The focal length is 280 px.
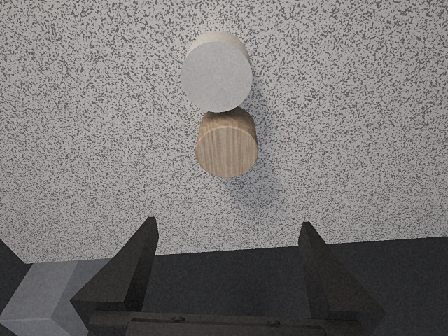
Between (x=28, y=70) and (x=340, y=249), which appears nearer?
(x=28, y=70)

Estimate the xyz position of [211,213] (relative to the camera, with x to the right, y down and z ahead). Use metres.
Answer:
(-0.012, 0.043, 0.263)

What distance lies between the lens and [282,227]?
272 mm

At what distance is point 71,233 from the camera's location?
286 mm

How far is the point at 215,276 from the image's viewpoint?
193.1 cm

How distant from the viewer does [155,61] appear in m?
0.177

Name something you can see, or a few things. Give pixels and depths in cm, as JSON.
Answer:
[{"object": "cylinder", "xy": [227, 143], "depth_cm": 17.6}]

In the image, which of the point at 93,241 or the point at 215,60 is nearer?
the point at 215,60

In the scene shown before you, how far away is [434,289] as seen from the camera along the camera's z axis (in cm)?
195.8

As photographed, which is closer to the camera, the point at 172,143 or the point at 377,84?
the point at 377,84

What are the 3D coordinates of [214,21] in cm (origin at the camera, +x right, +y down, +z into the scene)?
(-0.6, -8.5, 16.2)

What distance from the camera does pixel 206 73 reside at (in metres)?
0.156

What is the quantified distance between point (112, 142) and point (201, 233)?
0.412 feet

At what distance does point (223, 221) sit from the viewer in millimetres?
268

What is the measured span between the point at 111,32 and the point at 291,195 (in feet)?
0.600

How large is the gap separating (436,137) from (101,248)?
32.3 cm

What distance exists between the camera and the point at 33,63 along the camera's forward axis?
0.590ft

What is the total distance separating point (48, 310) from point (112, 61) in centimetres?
115.2
